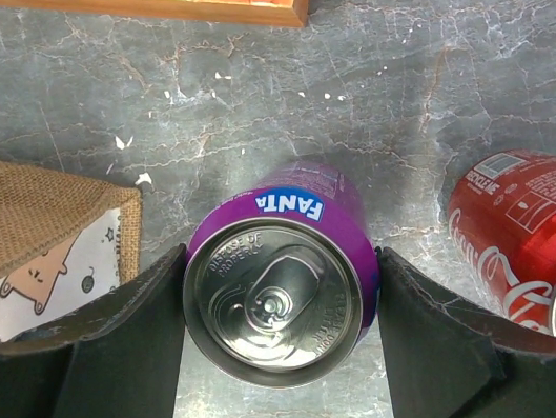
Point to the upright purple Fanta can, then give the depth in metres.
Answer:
(273, 309), 0.117 metres

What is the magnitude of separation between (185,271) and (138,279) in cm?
1.9

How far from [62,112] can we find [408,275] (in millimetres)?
224

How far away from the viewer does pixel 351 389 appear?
0.256 m

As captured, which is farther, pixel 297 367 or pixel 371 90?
pixel 371 90

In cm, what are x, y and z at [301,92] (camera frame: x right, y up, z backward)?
(1.2, 6.2, -21.9)

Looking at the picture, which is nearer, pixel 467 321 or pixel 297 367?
pixel 467 321

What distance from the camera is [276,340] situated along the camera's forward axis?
0.120 m

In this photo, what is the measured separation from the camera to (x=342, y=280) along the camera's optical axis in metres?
0.115

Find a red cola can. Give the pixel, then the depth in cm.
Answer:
[541,235], 11.9 cm

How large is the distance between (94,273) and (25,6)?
0.498 feet

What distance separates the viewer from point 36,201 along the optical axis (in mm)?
222

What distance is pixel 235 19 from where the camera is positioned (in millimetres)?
205

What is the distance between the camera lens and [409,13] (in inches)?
7.88

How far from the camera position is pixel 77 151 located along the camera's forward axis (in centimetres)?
25.0

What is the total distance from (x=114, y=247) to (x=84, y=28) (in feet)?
0.410

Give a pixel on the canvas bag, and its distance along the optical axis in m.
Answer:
(26, 214), 0.206 m

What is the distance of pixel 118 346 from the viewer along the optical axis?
0.265 feet

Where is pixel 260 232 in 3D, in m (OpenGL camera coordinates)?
(-0.005, -0.006, -0.114)

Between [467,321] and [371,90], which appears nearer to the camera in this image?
[467,321]
